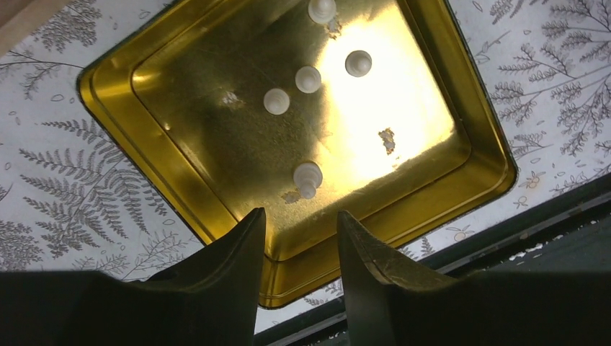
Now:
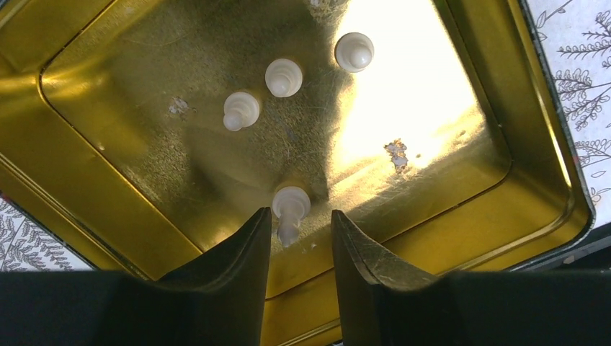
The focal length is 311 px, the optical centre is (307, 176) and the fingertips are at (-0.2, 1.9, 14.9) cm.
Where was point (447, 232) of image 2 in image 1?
[425, 199]
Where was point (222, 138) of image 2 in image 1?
[259, 123]
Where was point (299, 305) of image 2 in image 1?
[307, 264]
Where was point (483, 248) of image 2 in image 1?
[450, 204]
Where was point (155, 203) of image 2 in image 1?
[202, 174]
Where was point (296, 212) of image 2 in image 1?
[313, 181]
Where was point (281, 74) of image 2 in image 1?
[307, 76]
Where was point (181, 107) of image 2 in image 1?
[231, 99]
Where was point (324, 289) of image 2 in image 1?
[329, 251]
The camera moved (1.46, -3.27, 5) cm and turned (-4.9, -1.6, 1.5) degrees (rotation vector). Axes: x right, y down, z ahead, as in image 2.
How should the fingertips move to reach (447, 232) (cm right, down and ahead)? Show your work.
Match in image 1: (425, 199)
Lens distortion: small
With the camera's turn undone = (425, 199) rotated by (4.9, 1.6, -1.5) degrees = (435, 169)
Parallax in y = 169 - 232 = -63 px
Pixels from centre = 169 - 176 = -7 px
Depth = (focal length × move down - pixels from centre × move ahead) / parallax = (311 × (-3.27) - (-7) × 5) / (-63) = (-1016.97 - (-35)) / (-63) = -981.97 / (-63) = 15.6 cm
Right of the camera = (x - centre x) × depth / focal length = (447 - 307) × 15.6 / 311 = 7.0 cm
Down from the camera = (y - centre y) × depth / focal length = (232 - 176) × 15.6 / 311 = 2.8 cm
From the fingertips = (right, down, depth) - fingertips = (7.0, 2.8, 15.6) - (-0.2, 1.9, 14.9) = (7.2, 0.9, 0.7) cm
Would the fingertips close on that exact spot? no
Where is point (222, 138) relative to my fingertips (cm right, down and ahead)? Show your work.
Match in image 1: (259, 123)
Lens distortion: small
With the camera's turn undone = (259, 123) rotated by (4.9, 1.6, -1.5) degrees = (265, 97)
Parallax in x = 265 - 222 = 43 px
Pixels from centre = 265 - 307 = -42 px
Depth = (focal length × move right - pixels from centre × move ahead) / parallax = (311 × 1.46 - (-42) × 5) / 43 = (454.06 - (-210)) / 43 = 664.06 / 43 = 15.4 cm
Right of the camera = (x - centre x) × depth / focal length = (222 - 307) × 15.4 / 311 = -4.2 cm
Down from the camera = (y - centre y) × depth / focal length = (138 - 176) × 15.4 / 311 = -1.9 cm
From the fingertips = (right, down, depth) - fingertips = (-4.2, -1.9, 15.4) - (-0.2, 1.9, 14.9) = (-4.0, -3.8, 0.5) cm
Would the fingertips close on that exact spot? no
